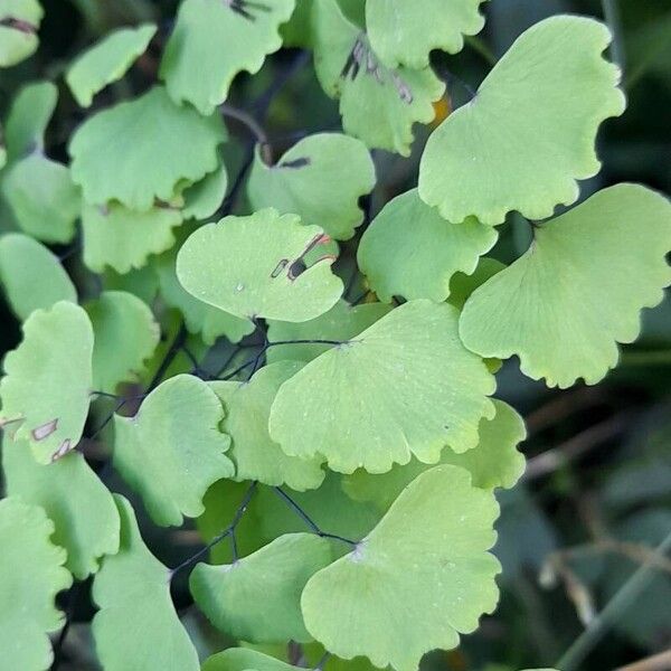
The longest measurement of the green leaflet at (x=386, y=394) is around 2.0 centimeters.
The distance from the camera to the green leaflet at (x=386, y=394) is 11.1 centimeters.
